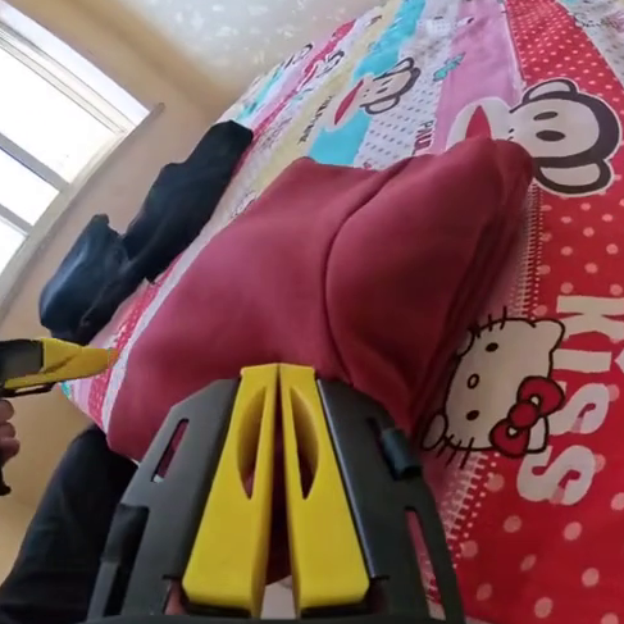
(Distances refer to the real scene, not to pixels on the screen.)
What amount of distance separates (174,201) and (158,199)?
3.4 cm

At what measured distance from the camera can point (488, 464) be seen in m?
0.137

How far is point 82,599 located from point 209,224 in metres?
0.626

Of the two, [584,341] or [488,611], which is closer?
[488,611]

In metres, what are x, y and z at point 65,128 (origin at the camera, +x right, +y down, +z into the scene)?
(-1.240, -1.033, 1.518)

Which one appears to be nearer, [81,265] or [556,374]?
[556,374]

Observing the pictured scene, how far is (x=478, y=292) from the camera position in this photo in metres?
0.188

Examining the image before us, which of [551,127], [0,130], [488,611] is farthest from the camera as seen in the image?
[0,130]

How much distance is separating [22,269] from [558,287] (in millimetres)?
1753

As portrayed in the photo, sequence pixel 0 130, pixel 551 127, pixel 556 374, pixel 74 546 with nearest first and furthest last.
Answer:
1. pixel 556 374
2. pixel 551 127
3. pixel 74 546
4. pixel 0 130

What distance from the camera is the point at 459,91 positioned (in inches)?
15.46

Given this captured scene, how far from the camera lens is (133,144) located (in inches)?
61.80

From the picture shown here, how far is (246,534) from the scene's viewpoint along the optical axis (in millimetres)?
60

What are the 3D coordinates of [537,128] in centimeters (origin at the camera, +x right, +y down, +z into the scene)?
(19.8, -16.8, 26.8)

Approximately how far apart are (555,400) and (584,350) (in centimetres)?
2.9

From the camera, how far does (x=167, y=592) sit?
0.047 metres

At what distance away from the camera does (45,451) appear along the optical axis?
1216 millimetres

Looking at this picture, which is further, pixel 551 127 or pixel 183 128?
pixel 183 128

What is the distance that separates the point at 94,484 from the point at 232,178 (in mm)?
618

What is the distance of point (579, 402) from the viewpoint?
0.424ft

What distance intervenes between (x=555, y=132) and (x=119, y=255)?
0.780 meters

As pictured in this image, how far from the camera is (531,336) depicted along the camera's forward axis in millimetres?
163

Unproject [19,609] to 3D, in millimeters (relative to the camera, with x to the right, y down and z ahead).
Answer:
(-363, 354, 243)
